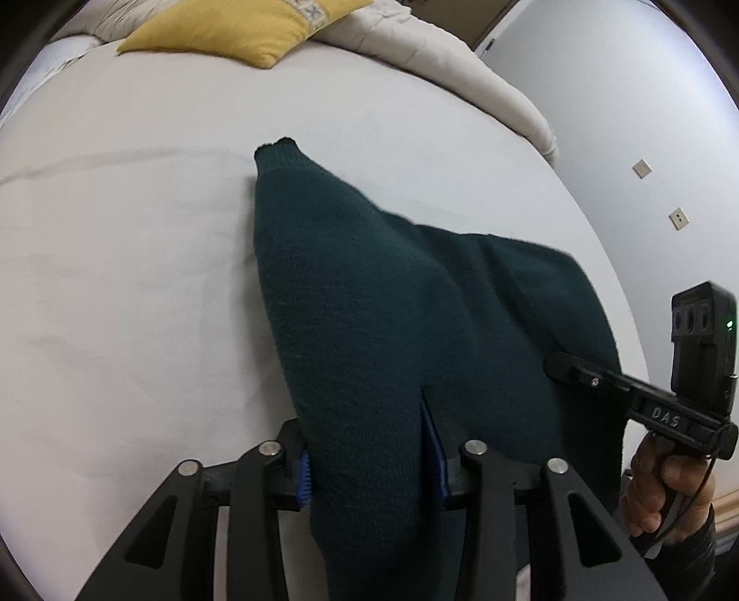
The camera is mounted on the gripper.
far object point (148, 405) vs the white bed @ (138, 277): The white bed @ (138, 277).
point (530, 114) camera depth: 629 millimetres.
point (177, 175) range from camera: 159 millimetres.
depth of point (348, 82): 348 millimetres.
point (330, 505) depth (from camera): 83 millimetres.
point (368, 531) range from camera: 78 millimetres.
